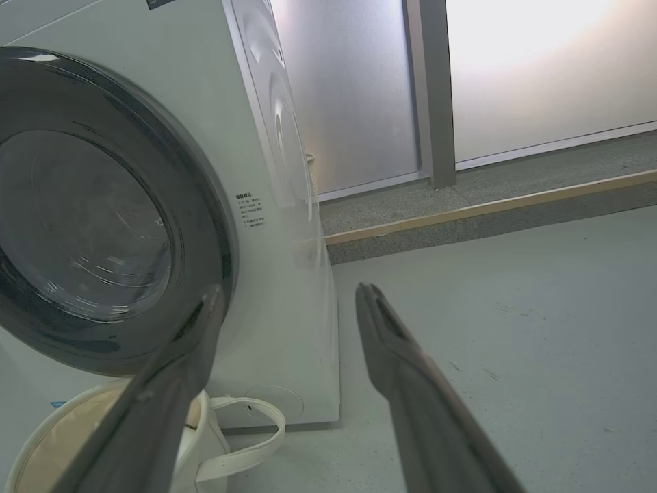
closer to camera: the spot at pixel (287,410) or the spot at pixel (285,300)?
1) the spot at pixel (285,300)
2) the spot at pixel (287,410)
Answer:
1
Estimate the distance between the camera and the spot at pixel (120,133).
1) 39 inches
2) 14 inches
3) 24 inches
4) 65 inches
Answer:
2
Determine whether the spot at pixel (642,167) is positioned at a distance of less than 20 inches from the camera.
1) No
2) Yes
Answer:
1
Let me know whether the spot at pixel (404,77) is farther from the camera than 100 inches.
1) Yes
2) No
Answer:
2
Please compare the spot at pixel (492,101) and the spot at pixel (394,471) and say which is nearer to the camera.
1) the spot at pixel (394,471)
2) the spot at pixel (492,101)
Answer:
1
Distance, the spot at pixel (120,133) to the spot at pixel (492,101)?
1) 52 inches
2) 398 inches
3) 103 inches
4) 202 inches
Answer:
1
how far is the spot at pixel (642,167) from the spot at pixel (287,410) in real life
1) 105 inches
2) 51 inches
Answer:
2
